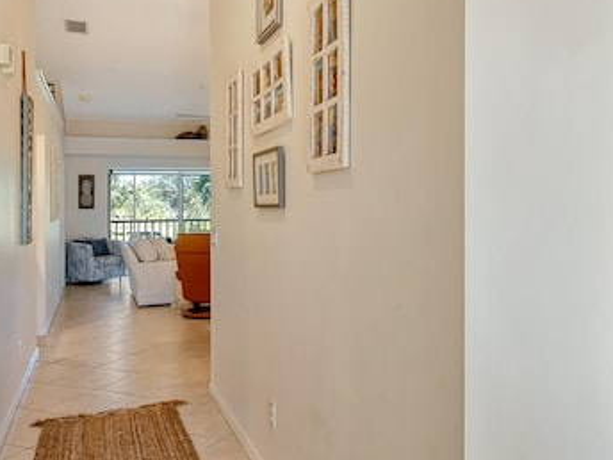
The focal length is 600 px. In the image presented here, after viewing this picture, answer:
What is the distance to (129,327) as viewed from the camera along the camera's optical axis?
6.34 m

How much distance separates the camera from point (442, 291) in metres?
1.35

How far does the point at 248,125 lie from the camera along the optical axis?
9.69 ft

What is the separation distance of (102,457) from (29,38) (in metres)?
2.84

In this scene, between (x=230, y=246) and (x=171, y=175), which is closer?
(x=230, y=246)

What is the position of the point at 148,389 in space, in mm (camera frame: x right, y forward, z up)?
(-1061, 4161, -1077)

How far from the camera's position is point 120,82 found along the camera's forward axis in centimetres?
800

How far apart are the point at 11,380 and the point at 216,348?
117 cm

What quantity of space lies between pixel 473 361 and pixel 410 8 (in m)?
0.86

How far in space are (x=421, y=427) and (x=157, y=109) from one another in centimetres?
937

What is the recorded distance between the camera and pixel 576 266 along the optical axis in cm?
139

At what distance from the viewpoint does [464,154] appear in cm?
126

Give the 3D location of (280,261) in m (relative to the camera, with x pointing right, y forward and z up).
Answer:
(-0.10, 2.51, -0.13)

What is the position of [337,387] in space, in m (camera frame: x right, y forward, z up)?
(0.10, 1.95, -0.51)

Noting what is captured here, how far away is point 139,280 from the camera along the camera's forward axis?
760cm

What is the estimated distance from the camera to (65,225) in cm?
1070

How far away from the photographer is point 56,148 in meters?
7.78

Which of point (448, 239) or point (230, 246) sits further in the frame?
point (230, 246)

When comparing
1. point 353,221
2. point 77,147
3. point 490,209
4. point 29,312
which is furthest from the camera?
point 77,147

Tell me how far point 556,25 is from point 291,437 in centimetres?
177

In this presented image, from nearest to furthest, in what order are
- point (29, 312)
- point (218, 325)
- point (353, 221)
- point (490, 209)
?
point (490, 209), point (353, 221), point (218, 325), point (29, 312)

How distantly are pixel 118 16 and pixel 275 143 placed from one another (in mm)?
3509
